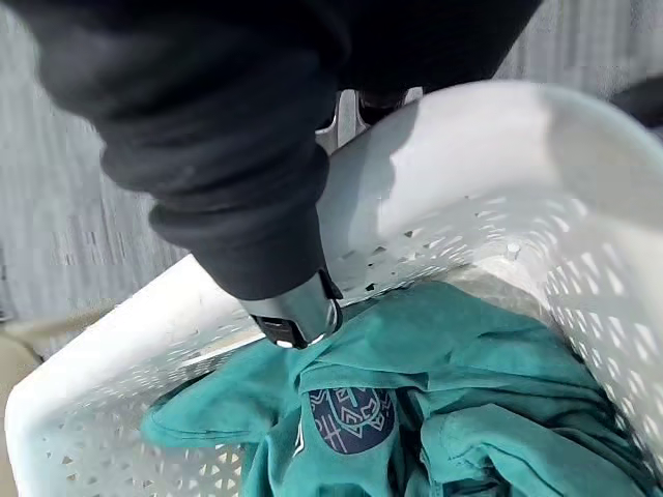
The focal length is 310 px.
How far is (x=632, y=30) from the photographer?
0.436 m

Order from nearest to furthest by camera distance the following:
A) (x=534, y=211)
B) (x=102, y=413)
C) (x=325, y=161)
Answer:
(x=325, y=161), (x=534, y=211), (x=102, y=413)

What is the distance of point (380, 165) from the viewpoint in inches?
2.67

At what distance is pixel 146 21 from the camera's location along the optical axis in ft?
0.113

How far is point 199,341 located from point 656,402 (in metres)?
0.150

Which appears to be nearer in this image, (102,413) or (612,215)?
(612,215)

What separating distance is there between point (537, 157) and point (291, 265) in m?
0.058

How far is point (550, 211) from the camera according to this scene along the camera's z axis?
8.5 centimetres

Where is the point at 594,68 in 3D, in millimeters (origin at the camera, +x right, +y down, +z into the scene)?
(412, -294, 470)

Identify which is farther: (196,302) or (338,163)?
(196,302)

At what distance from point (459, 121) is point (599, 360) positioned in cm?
11.5

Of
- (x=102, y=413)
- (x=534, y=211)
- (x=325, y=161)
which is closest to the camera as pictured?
(x=325, y=161)

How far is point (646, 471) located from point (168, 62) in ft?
0.610

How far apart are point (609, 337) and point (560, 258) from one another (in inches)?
1.12

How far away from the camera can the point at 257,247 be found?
6.1 cm

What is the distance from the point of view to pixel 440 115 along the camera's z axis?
0.064 m

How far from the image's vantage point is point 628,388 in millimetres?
105

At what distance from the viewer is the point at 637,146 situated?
2.53 inches

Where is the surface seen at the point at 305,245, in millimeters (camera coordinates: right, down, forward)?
(-4, -3, 67)

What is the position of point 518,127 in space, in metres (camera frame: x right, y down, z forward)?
(0.040, -0.027, 0.064)

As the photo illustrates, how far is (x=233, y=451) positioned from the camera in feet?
0.690

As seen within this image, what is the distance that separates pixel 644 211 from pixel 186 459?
0.828 ft

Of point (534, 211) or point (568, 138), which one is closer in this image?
point (568, 138)
